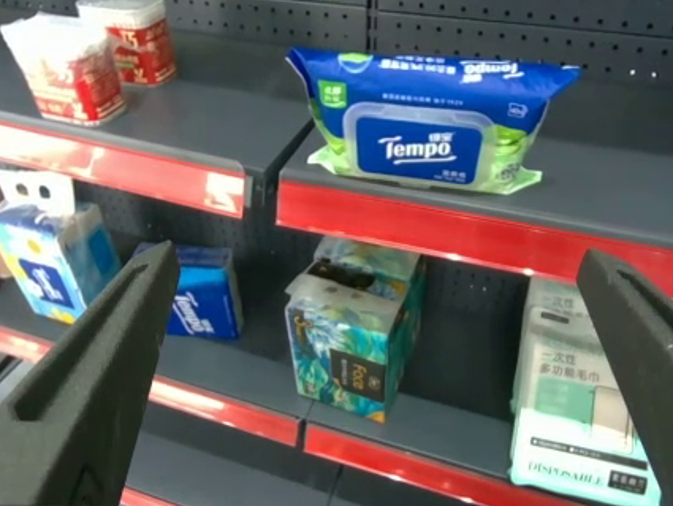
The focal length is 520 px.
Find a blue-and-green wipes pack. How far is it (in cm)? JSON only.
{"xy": [431, 129], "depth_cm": 37.1}
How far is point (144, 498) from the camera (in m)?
0.942
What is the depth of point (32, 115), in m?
0.500
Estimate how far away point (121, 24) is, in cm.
51.0
